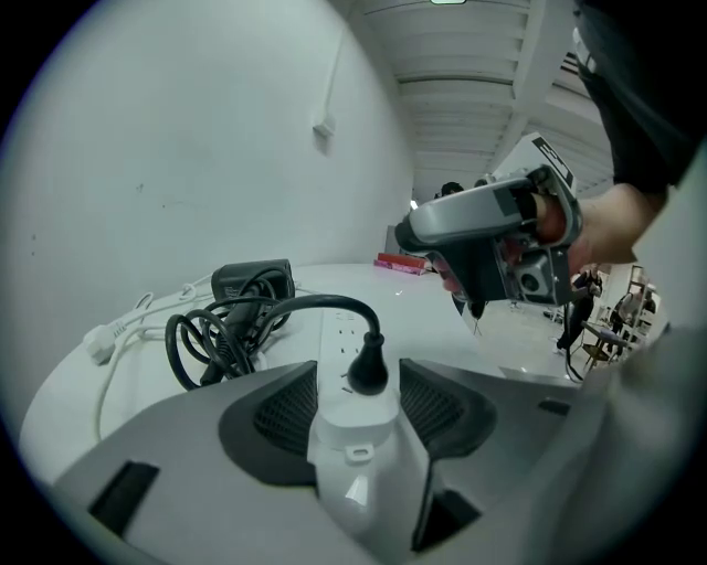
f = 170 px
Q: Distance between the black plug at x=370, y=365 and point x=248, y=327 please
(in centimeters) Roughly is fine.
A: 11 centimeters
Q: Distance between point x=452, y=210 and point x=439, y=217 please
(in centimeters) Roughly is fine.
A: 1 centimeter
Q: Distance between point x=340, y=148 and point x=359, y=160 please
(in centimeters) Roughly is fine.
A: 19 centimeters
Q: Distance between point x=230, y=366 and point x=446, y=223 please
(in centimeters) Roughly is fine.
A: 17 centimeters
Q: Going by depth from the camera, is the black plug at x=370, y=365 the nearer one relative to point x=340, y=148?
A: yep
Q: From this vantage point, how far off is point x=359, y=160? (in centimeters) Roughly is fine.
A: 81 centimeters
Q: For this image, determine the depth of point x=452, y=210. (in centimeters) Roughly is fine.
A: 9 centimeters
